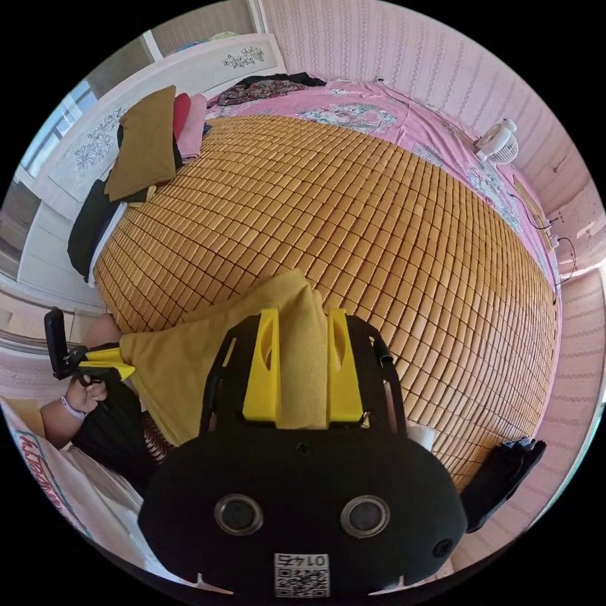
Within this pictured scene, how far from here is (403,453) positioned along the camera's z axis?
3.9 centimetres

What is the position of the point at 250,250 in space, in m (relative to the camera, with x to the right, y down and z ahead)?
(-0.086, -0.092, 0.271)

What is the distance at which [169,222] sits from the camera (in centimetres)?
29.4

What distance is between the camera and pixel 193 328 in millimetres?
242

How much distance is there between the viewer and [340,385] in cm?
6.8

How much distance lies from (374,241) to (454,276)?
0.541ft

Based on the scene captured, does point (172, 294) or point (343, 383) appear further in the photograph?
point (172, 294)

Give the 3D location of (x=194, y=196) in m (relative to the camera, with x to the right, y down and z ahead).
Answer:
(-0.245, -0.249, 0.307)

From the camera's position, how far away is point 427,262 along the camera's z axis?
0.253 m

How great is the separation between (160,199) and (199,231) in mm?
227

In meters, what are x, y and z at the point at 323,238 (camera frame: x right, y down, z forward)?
(0.032, -0.112, 0.270)

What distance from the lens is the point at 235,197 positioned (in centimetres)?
29.9

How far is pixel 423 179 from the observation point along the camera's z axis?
0.294m

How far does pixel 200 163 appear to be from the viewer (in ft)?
1.091

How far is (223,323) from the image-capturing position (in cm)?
24.2

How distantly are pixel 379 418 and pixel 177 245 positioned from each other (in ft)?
1.282

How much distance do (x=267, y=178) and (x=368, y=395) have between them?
1.308ft

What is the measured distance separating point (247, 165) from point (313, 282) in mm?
328

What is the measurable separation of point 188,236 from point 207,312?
0.547ft

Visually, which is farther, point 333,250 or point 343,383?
point 333,250
